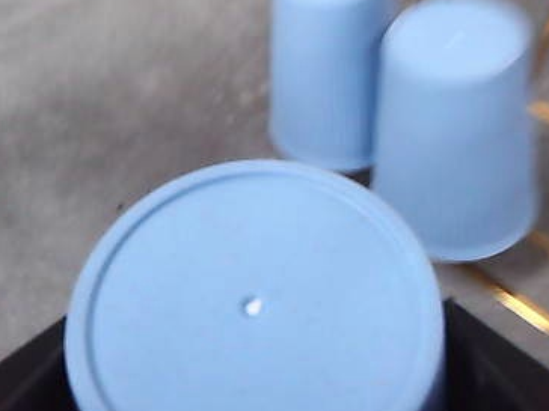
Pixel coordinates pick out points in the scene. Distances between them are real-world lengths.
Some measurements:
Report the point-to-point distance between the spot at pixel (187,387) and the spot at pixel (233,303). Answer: 1.3 cm
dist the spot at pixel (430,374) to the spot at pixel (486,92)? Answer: 19.8 cm
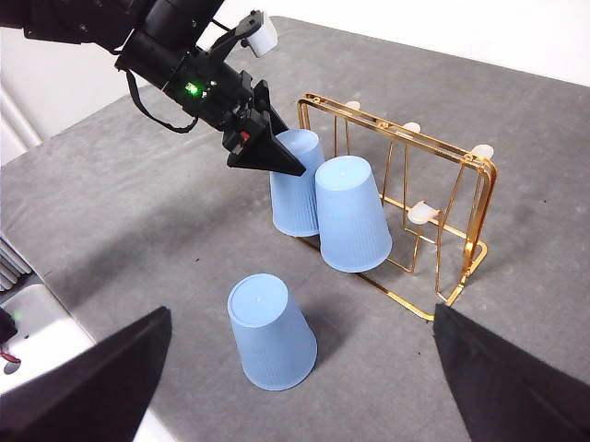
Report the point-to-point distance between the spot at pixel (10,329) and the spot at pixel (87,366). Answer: 54.5 cm
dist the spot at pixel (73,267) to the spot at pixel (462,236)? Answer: 52.1 cm
